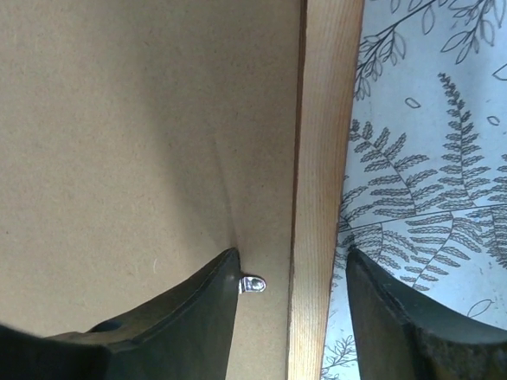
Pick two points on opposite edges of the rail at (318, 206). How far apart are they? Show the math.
Actual span ≈ 1.7 cm
Endpoints: (294, 204), (339, 209)
Span in the image = √((339 − 294)² + (209 − 204)²) = 45 px
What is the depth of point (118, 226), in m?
0.158
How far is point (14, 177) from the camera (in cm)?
15.5
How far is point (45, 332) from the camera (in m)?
0.202
